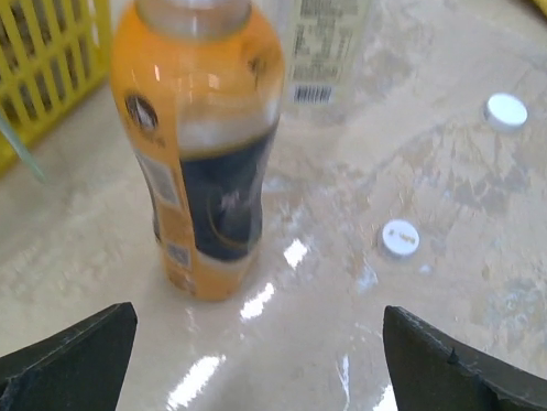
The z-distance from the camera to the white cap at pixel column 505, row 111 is 40 centimetres.
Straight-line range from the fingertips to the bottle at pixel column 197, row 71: 8 centimetres.
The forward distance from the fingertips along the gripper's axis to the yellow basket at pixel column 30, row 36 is 19 centimetres.
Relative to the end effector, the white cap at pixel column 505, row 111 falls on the right.
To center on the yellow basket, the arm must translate left.
